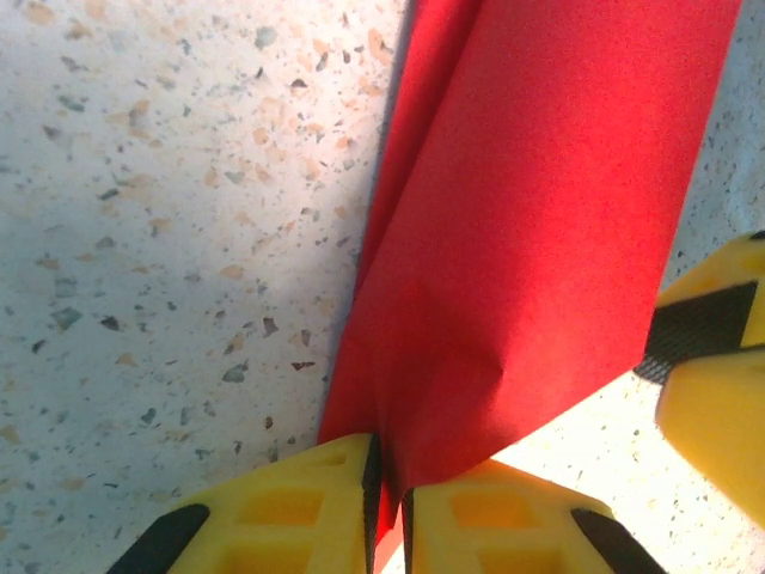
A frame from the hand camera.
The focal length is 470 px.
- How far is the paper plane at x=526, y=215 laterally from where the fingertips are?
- right by 20 mm
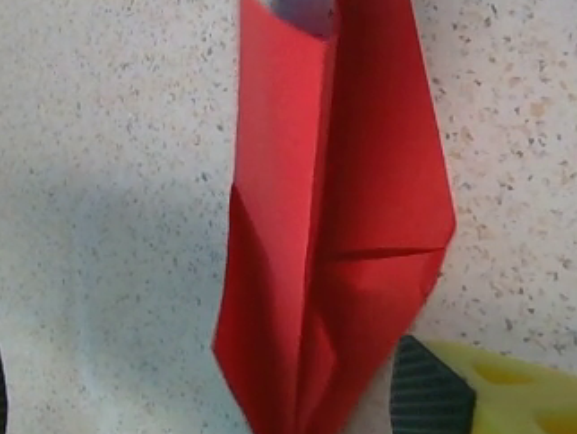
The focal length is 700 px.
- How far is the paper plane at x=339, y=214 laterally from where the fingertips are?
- right by 51 mm
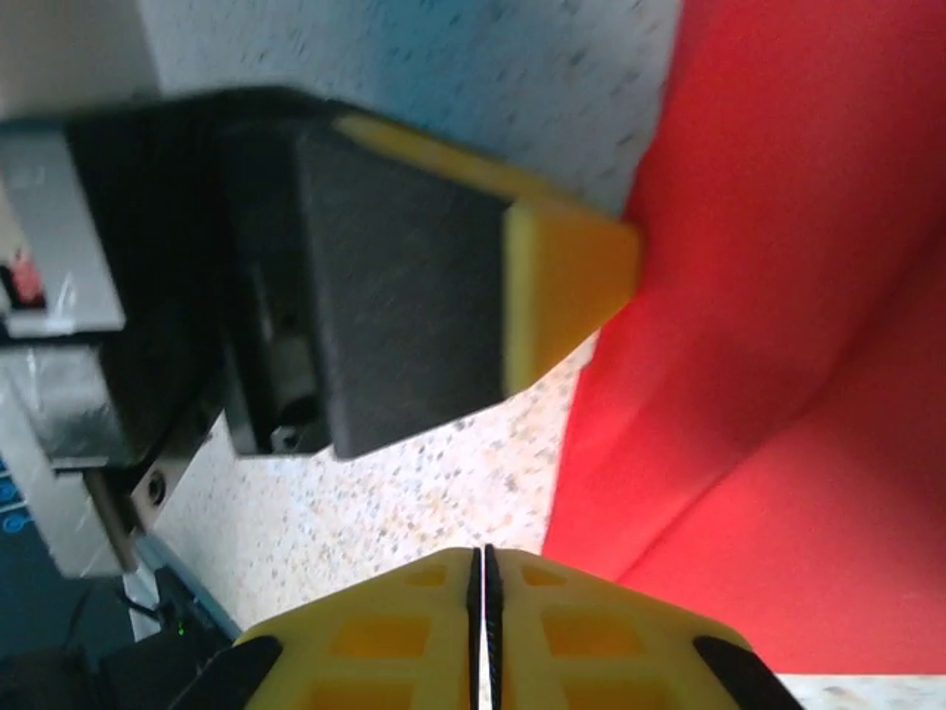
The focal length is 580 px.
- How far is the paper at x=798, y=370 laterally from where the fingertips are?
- right by 56 mm
